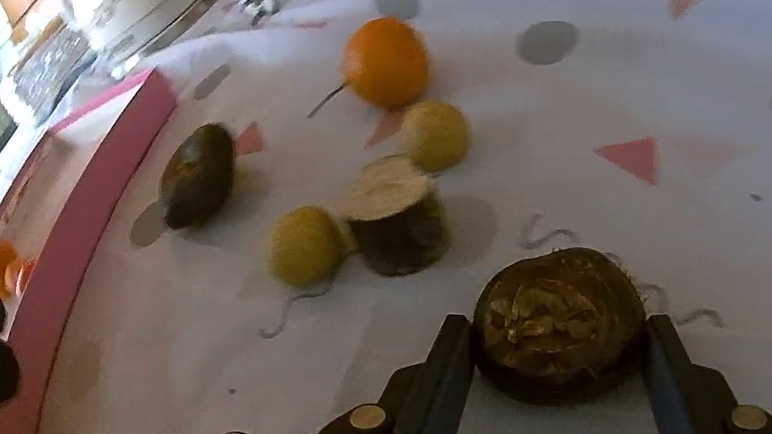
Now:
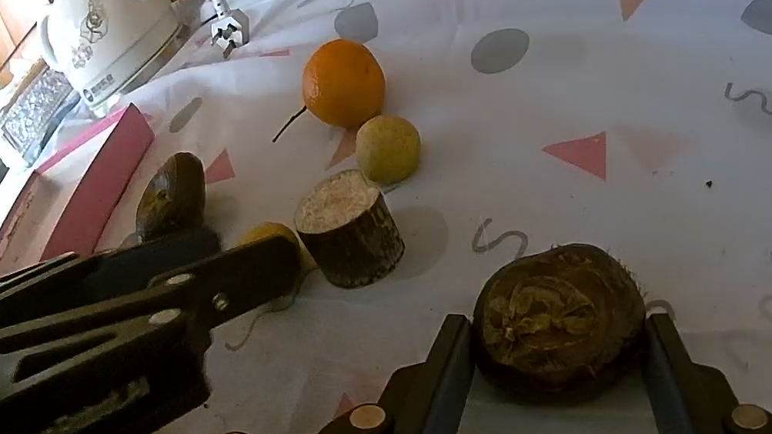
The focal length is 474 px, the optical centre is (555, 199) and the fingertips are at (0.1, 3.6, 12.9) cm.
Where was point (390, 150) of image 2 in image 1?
[438, 137]
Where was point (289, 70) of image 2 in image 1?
[324, 44]
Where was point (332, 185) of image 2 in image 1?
[379, 169]
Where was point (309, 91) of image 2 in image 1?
[351, 69]
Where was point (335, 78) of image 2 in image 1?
[380, 58]
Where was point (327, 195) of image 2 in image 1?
[375, 179]
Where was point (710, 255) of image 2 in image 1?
[756, 267]
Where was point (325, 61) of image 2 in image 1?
[370, 39]
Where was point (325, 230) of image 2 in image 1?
[376, 217]
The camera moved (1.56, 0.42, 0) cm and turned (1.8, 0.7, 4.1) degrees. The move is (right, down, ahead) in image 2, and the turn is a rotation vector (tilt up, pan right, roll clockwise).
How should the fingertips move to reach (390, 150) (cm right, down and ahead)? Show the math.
Match in image 1: (438, 137)
Lens distortion: too large to triangulate
Depth ≈ 16.7 cm
Right of the camera ≈ -6.1 cm
Down from the camera ≈ -1.8 cm
From the fingertips = (right, down, depth) − fingertips = (-6.1, -1.8, 16.7) − (0.1, 3.6, 12.9) = (-6.2, -5.4, 3.8) cm
Would the fingertips close on that exact spot? no
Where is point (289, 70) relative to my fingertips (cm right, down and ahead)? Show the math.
Match in image 1: (324, 44)
Lens distortion: too large to triangulate
Depth ≈ 24.1 cm
Right of the camera ≈ -15.7 cm
Down from the camera ≈ -7.6 cm
From the fingertips = (right, down, depth) − fingertips = (-15.7, -7.6, 24.1) − (0.1, 3.6, 12.9) = (-15.8, -11.2, 11.2) cm
Would the fingertips close on that exact spot? no
